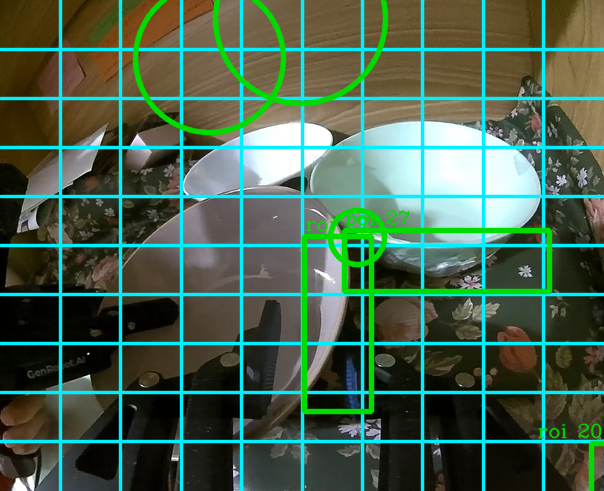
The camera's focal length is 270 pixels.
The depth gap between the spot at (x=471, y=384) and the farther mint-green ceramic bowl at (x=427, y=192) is 12.4 cm.
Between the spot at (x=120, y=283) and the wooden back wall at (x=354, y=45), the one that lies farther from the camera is the wooden back wall at (x=354, y=45).
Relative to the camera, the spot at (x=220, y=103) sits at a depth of 26.7 cm.
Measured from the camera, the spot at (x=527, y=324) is 10.0 cm away.
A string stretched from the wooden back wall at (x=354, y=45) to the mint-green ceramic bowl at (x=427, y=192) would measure 15.4 cm.
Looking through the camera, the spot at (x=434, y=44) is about 17.4 cm away.
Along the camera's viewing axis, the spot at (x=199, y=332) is 15.3 cm out.
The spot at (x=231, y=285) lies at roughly 16.9 cm from the camera.
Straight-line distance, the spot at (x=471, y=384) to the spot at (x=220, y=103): 32.5 cm.
